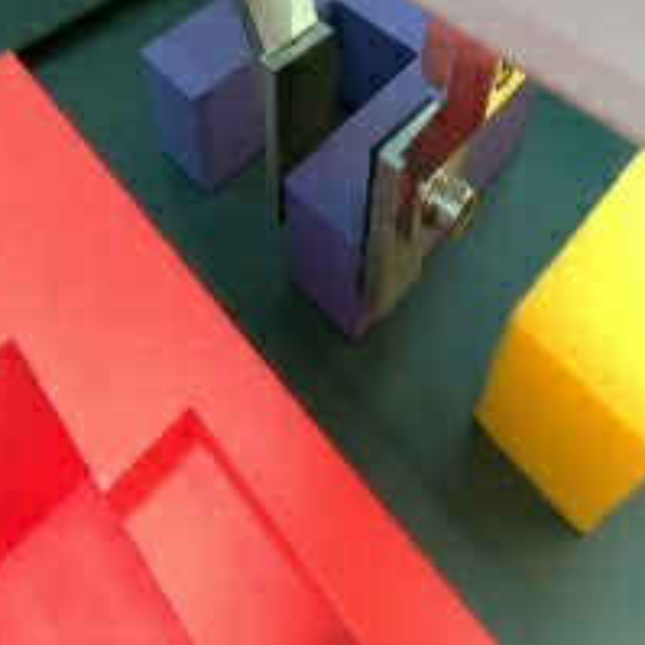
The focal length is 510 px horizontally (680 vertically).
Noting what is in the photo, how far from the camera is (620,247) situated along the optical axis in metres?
0.126

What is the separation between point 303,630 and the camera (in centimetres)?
7.7

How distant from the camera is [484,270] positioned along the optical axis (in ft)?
0.558

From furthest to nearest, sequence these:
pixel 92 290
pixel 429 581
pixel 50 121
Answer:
pixel 50 121 > pixel 92 290 > pixel 429 581

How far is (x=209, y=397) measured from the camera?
8.5cm

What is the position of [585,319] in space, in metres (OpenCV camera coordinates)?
(0.059, -0.001, 0.115)

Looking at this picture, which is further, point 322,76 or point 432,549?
point 322,76

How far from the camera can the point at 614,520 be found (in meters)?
0.133

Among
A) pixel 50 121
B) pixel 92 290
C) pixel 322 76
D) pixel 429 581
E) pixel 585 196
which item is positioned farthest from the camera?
pixel 585 196

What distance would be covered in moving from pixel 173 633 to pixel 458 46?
113mm

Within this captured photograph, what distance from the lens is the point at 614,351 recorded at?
0.366 feet

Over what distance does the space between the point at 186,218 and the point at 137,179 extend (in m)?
0.025

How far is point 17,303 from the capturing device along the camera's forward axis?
92mm

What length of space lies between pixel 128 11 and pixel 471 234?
0.581 ft

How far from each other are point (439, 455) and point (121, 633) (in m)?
0.086

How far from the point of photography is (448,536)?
130mm

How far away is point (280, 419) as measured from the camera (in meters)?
0.083

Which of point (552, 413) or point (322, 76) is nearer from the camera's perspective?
point (552, 413)

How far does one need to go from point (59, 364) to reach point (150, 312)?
17mm

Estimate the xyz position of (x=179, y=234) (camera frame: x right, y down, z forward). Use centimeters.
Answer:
(-4.9, -2.3, 17.4)

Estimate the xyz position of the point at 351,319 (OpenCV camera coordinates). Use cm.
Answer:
(0.9, -0.1, 15.2)

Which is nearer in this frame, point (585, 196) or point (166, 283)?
point (166, 283)

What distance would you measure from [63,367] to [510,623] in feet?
0.354
